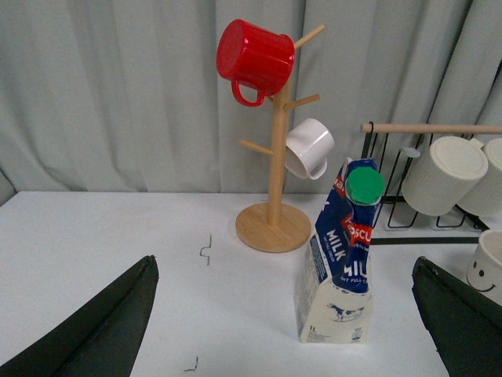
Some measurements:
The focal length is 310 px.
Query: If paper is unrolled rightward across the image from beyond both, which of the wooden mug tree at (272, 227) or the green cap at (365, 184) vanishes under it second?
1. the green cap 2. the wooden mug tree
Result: 1. the green cap
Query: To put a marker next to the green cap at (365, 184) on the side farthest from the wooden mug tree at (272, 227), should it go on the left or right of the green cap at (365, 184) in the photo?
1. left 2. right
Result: 2. right
